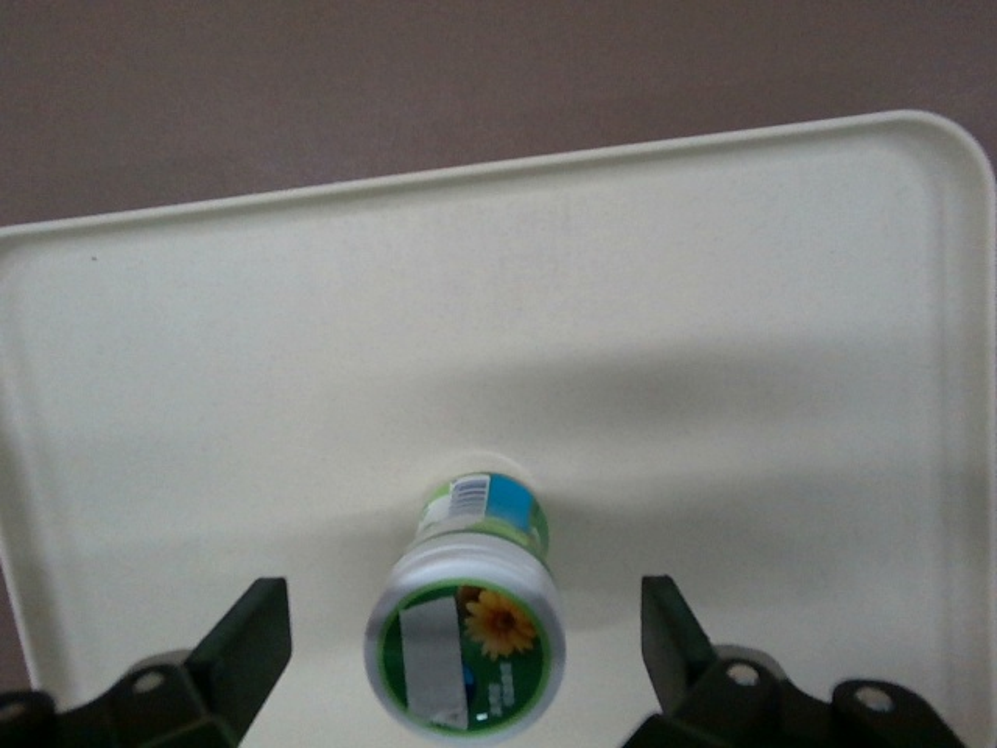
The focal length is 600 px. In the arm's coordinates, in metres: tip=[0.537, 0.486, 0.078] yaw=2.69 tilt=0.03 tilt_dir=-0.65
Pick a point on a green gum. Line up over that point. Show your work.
Green gum: pixel (465, 641)
Going straight down, the gripper lands at: (468, 579)
Error right in the picture ≈ -0.002 m
Error up in the picture ≈ -0.017 m
Picture right, in the arm's axes = (cos(yaw), sin(yaw)) = (cos(2.69), sin(2.69)) = (-0.900, 0.436)
Picture up, in the arm's axes = (-sin(yaw), cos(yaw)) = (-0.436, -0.900)
Move = error right * picture right + error up * picture up = -0.002 * (-0.900, 0.436) + (-0.017) * (-0.436, -0.900) = (0.009, 0.014) m
New position = tip + move = (0.537, 0.486) + (0.009, 0.014) = (0.546, 0.500) m
Length of the move = sqrt(0.009^2 + 0.014^2) = 0.017 m
Lined up to begin with (within 0.02 m)? 0.017 < 0.02, so yes
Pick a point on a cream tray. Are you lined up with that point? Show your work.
Cream tray: pixel (656, 310)
Going straight down, the gripper lands at: (468, 579)
Error right in the picture ≈ 0.066 m
Error up in the picture ≈ 0.066 m
Picture right, in the arm's axes = (cos(yaw), sin(yaw)) = (cos(2.69), sin(2.69)) = (-0.900, 0.436)
Picture up, in the arm's axes = (-sin(yaw), cos(yaw)) = (-0.436, -0.900)
Move = error right * picture right + error up * picture up = 0.066 * (-0.900, 0.436) + 0.066 * (-0.436, -0.900) = (-0.088, -0.031) m
New position = tip + move = (0.537, 0.486) + (-0.088, -0.031) = (0.449, 0.455) m
Length of the move = sqrt((-0.088)^2 + (-0.031)^2) = 0.093 m
Lined up (within 0.02 m)? 0.093 >= 0.02, so no
